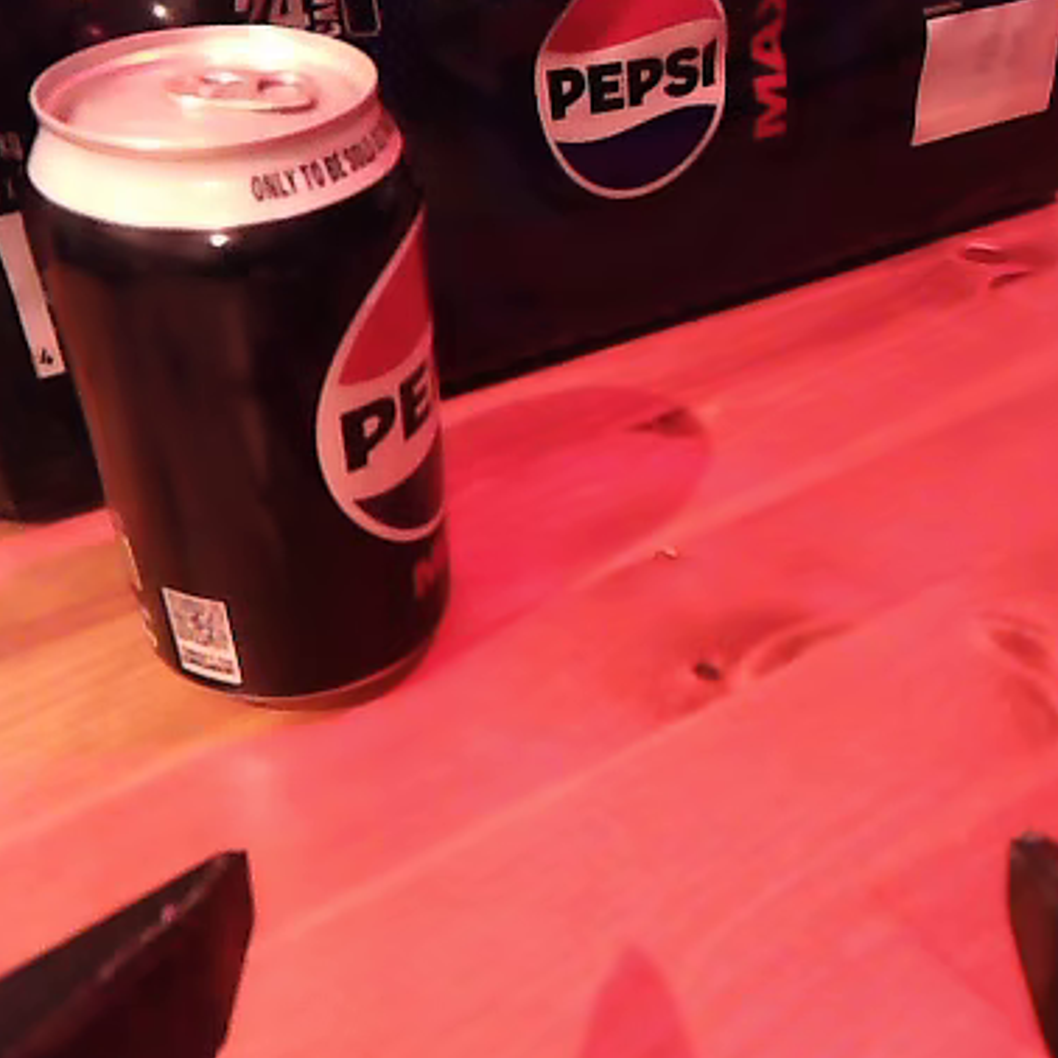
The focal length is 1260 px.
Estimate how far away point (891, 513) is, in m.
0.309
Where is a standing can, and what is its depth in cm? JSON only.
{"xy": [239, 382], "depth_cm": 20.3}
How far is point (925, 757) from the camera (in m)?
0.249
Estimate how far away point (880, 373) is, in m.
0.359
